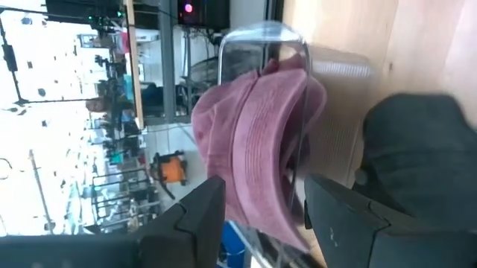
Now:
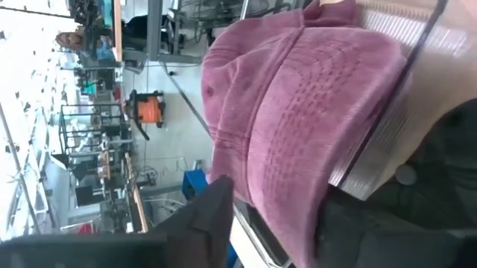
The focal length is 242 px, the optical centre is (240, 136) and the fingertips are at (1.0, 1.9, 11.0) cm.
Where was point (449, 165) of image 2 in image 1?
[371, 158]
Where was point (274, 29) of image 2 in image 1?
[239, 84]
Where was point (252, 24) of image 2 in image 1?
[225, 86]
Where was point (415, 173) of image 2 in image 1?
[366, 173]
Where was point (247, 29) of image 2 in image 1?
[221, 89]
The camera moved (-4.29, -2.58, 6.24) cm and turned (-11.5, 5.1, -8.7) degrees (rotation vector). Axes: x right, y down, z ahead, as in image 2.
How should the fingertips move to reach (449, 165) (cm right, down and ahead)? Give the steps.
Same point in image 1: (371, 158)
Lens distortion: small
Without the rotation = (371, 158) rotated by (11.5, -5.1, 8.7) degrees = (343, 127)
Disparity in x = 343 - 449 = -106 px
Pixels from centre = 343 - 240 = 103 px
Depth = (focal length * move right - pixels from centre * move ahead) / disparity = (242 * (-4.29) - 103 * 6.24) / (-106) = (-1038.18 - 642.72) / (-106) = -1680.9 / (-106) = 15.9 cm
Right of the camera: about 13.9 cm
Down from the camera: about 1.9 cm
Offset = (right, down, depth) - fingertips = (13.9, 1.9, 15.9) - (1.0, 1.9, 11.0) = (12.9, 0.0, 4.9) cm
Between the fingers? no
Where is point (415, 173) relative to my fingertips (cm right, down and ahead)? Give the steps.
Same point in image 1: (366, 173)
Lens distortion: small
Without the rotation = (366, 173) rotated by (11.5, -5.1, 8.7) degrees = (335, 140)
Disparity in x = 335 - 415 = -80 px
Pixels from centre = 335 - 240 = 95 px
Depth = (focal length * move right - pixels from centre * move ahead) / disparity = (242 * (-4.29) - 95 * 6.24) / (-80) = (-1038.18 - 592.8) / (-80) = -1630.98 / (-80) = 20.4 cm
Right of the camera: about 14.9 cm
Down from the camera: about 3.2 cm
Offset = (right, down, depth) - fingertips = (14.9, 3.2, 20.4) - (1.0, 1.9, 11.0) = (13.9, 1.3, 9.4) cm
Between the fingers? no
